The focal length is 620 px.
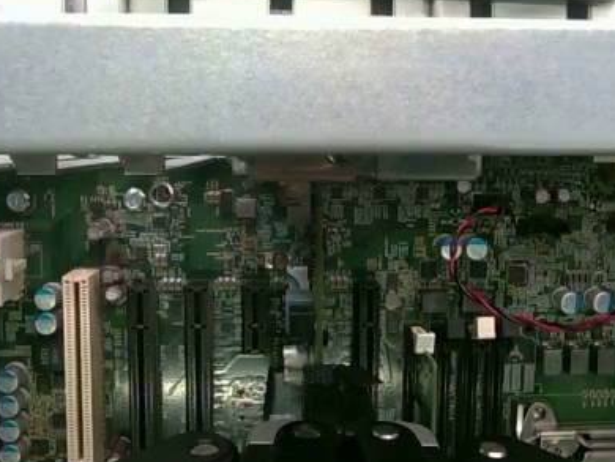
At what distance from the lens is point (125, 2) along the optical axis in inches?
9.13

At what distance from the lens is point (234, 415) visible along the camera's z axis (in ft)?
0.771

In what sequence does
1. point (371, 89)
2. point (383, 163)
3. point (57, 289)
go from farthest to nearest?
point (57, 289)
point (383, 163)
point (371, 89)

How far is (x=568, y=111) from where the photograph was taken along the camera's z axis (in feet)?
0.251

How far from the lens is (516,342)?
237 millimetres

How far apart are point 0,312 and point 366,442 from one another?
168mm

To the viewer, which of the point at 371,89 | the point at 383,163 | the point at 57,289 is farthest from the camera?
the point at 57,289

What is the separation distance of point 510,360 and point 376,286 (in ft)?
0.195

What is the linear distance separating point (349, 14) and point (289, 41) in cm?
17.7

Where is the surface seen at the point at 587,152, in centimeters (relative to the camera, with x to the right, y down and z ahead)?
(3.6, -1.0, 7.8)

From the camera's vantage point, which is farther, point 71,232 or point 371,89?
point 71,232

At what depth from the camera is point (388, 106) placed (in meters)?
0.075

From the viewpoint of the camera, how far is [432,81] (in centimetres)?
7.5

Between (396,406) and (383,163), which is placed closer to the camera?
(383,163)

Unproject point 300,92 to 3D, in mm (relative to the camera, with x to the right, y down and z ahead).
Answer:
(-1, -17, 74)

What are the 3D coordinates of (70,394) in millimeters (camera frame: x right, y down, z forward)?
(-83, 57, 221)

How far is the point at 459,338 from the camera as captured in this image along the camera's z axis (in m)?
0.219

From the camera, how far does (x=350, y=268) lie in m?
0.231

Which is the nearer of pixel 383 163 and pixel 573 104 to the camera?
pixel 573 104

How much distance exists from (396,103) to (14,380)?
198mm

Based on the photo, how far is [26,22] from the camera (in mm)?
71

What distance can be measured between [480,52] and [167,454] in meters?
0.076
